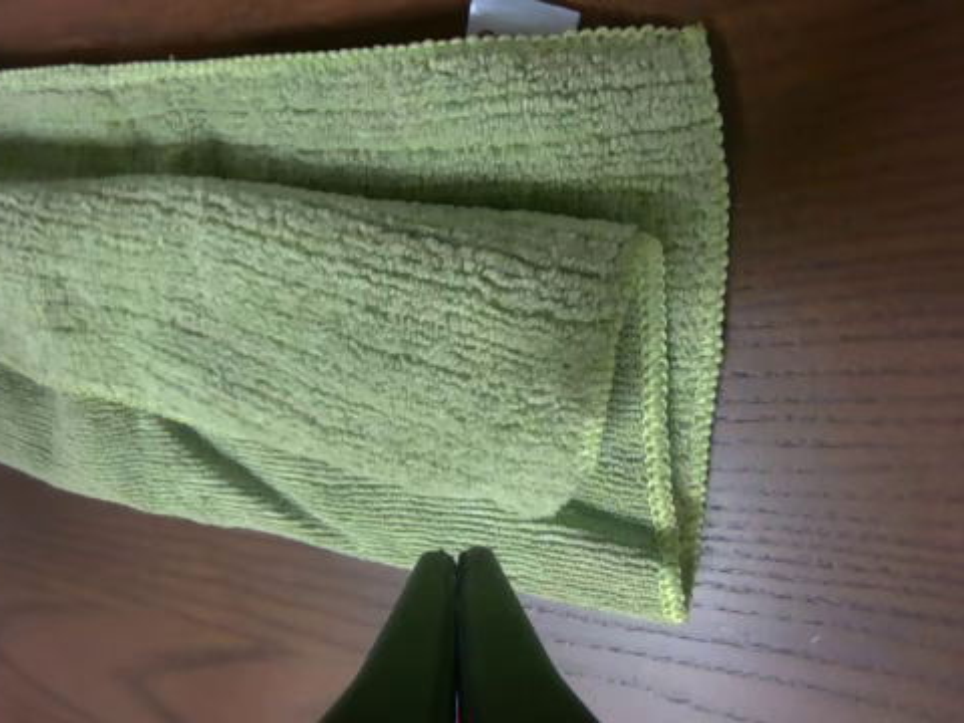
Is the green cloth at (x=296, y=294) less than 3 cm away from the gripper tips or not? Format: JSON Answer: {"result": false}
